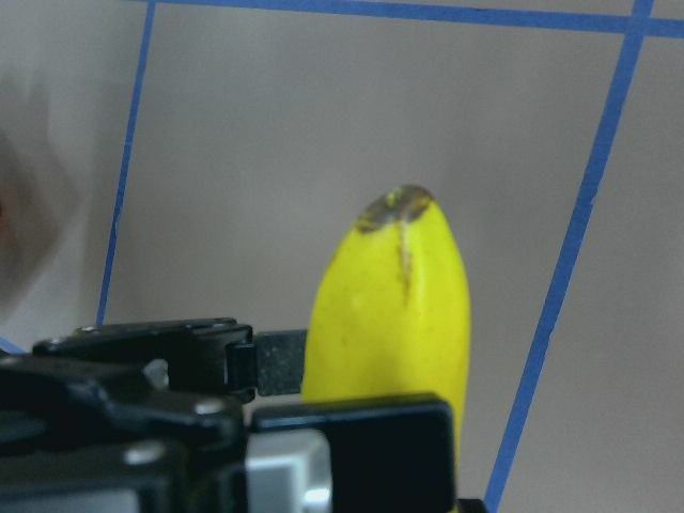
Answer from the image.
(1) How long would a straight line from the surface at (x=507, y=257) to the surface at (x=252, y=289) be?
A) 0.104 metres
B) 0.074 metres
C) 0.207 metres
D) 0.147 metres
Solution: C
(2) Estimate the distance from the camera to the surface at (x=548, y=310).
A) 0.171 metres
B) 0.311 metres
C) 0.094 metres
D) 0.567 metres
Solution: B
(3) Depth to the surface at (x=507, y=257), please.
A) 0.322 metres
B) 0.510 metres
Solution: A
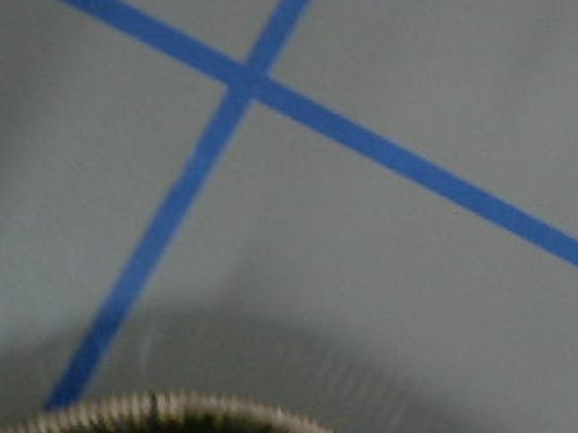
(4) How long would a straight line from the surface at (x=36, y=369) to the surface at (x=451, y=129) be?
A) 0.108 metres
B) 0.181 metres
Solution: B
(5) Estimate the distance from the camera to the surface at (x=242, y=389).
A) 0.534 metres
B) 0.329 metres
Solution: B
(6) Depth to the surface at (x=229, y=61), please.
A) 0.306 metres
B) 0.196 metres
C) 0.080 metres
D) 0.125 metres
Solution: A
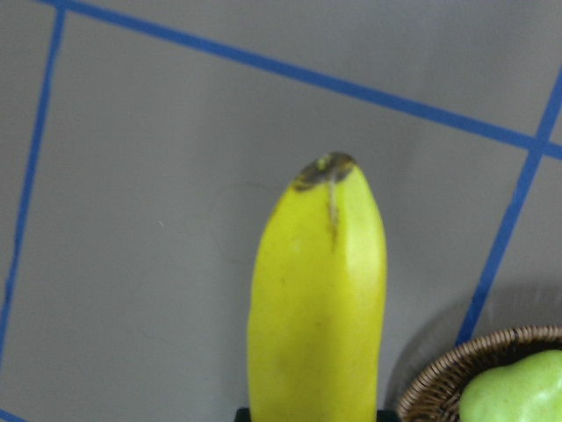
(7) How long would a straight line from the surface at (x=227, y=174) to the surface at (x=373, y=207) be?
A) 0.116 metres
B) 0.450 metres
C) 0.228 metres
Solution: C
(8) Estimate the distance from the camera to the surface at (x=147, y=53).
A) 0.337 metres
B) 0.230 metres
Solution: A
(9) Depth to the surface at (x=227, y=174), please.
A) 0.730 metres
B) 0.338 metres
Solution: B
